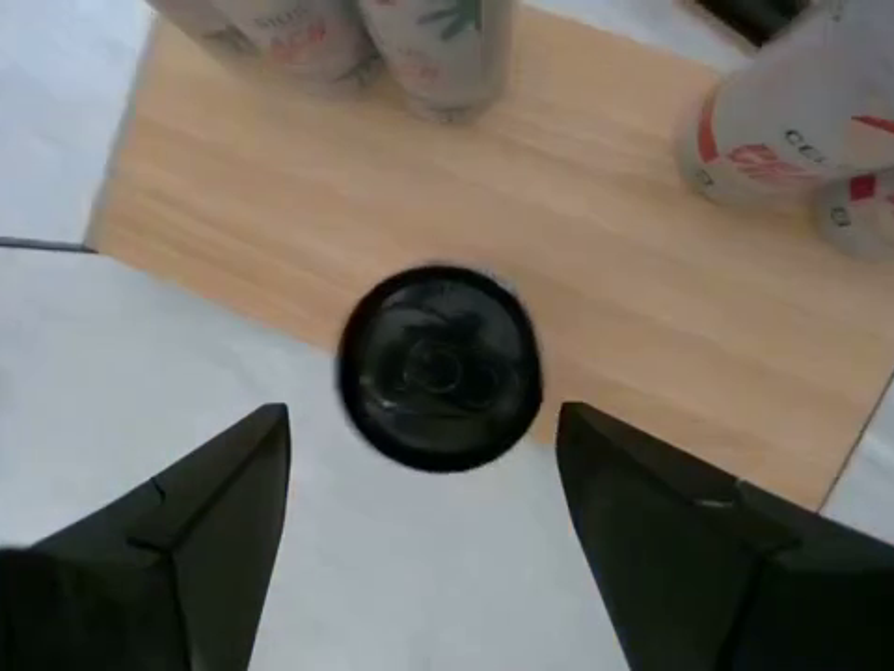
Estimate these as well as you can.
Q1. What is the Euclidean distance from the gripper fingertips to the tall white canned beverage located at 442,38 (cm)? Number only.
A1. 14.3

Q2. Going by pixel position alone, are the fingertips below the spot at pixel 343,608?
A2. no

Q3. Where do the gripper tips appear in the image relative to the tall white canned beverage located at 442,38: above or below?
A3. below

